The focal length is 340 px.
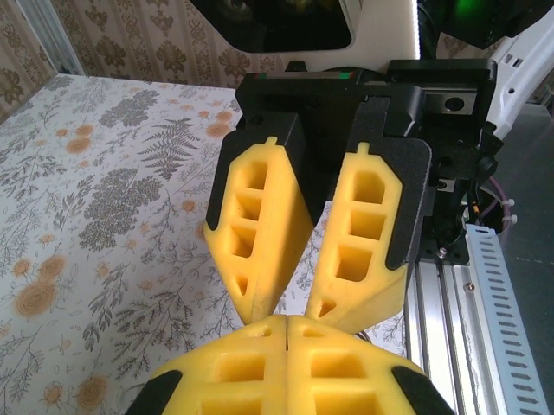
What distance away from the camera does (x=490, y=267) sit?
1.392ft

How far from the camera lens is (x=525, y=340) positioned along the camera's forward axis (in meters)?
0.37

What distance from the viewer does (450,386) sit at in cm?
33.9

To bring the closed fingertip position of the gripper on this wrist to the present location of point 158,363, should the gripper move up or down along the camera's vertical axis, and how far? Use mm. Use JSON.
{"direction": "down", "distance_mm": 130}

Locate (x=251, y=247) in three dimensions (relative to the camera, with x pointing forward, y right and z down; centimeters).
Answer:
(12.5, -1.1, 1.5)

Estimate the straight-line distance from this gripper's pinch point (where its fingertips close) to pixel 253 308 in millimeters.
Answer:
18

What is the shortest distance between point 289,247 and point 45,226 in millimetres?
471

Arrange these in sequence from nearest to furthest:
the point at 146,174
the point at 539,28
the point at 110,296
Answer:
the point at 539,28
the point at 110,296
the point at 146,174

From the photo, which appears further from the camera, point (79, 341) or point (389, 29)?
point (79, 341)

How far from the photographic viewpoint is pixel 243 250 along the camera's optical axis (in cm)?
12.5

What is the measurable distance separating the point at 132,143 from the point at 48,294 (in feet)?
0.91

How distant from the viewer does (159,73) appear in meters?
0.77

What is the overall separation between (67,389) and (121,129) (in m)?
0.42

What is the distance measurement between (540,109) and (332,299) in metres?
0.76

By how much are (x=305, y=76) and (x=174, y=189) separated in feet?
1.38

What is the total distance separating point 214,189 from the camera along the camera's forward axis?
0.12 metres

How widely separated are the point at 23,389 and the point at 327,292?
0.40 metres

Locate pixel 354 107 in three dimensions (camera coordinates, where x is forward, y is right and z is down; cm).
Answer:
(11.8, 2.6, -3.5)

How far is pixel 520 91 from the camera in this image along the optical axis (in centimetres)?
33.9

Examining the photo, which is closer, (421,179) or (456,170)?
(421,179)

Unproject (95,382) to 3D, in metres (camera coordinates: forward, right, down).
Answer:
(0.341, -0.188, 0.179)

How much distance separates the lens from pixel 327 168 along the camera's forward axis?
0.502 ft

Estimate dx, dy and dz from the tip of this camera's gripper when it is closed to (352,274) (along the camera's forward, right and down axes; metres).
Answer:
(0.015, 0.022, -0.013)

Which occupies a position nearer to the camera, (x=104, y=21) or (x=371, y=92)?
(x=371, y=92)

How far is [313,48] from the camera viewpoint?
0.365ft

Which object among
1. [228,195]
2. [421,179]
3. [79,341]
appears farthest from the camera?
[79,341]

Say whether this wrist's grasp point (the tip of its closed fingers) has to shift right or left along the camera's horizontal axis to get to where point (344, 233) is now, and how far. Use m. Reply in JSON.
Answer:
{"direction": "right", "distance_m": 0.017}
